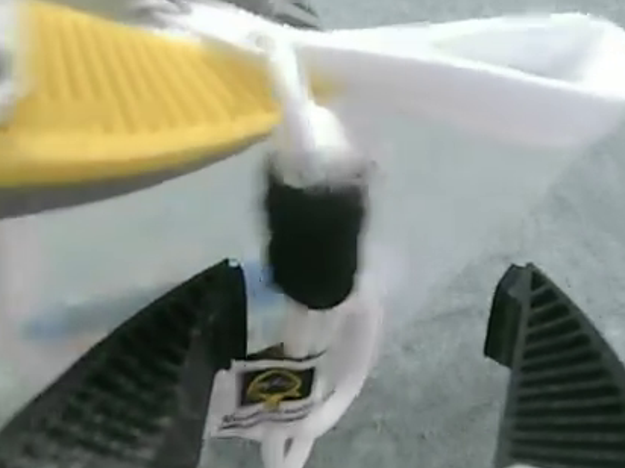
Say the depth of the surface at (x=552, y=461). Close to 8.7 centimeters.
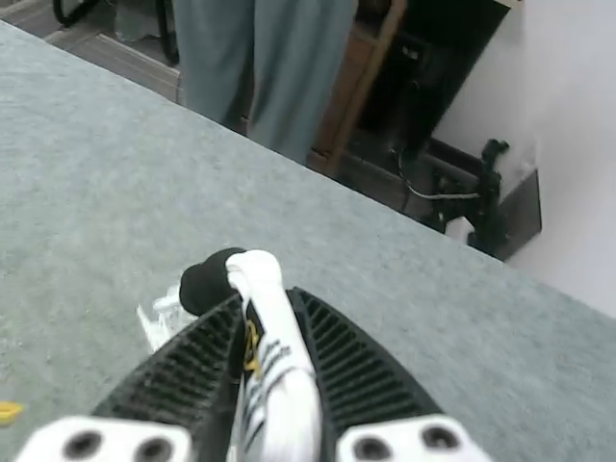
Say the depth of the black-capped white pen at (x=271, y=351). Close to 10.6 centimeters.
